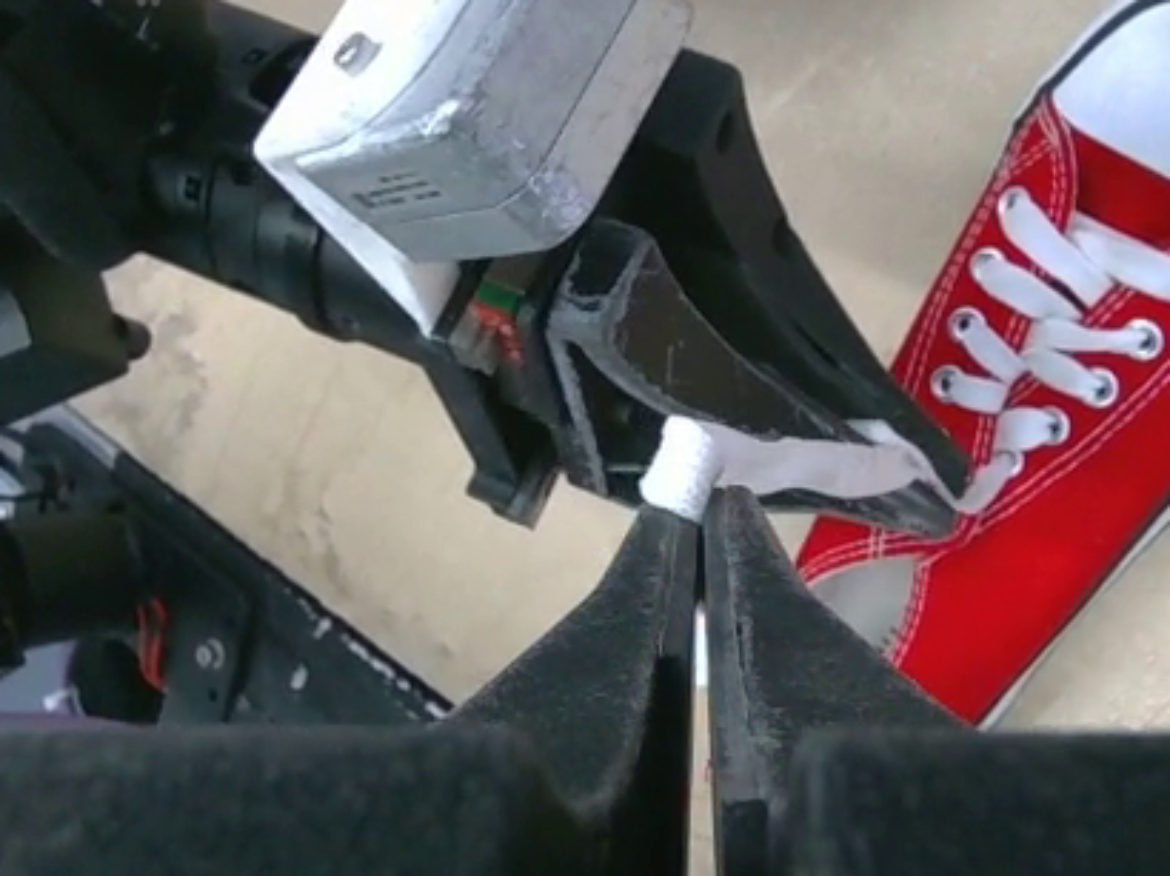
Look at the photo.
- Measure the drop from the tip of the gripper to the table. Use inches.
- The tips are 8.8 inches up.
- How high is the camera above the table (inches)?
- The camera is at 13.6 inches.
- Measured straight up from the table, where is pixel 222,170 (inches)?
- It's 8.1 inches up.
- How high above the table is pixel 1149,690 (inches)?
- Its height is 0.0 inches.
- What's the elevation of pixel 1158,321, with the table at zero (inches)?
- Its height is 1.7 inches.
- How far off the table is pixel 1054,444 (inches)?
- Its height is 1.6 inches.
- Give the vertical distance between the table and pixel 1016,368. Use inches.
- Its height is 1.7 inches.
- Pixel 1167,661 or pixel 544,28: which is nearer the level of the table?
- It's pixel 1167,661.
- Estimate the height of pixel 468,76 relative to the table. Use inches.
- Its height is 9.4 inches.
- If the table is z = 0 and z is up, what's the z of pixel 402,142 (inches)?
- It's 9.5 inches up.
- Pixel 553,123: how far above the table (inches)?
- Its height is 8.9 inches.
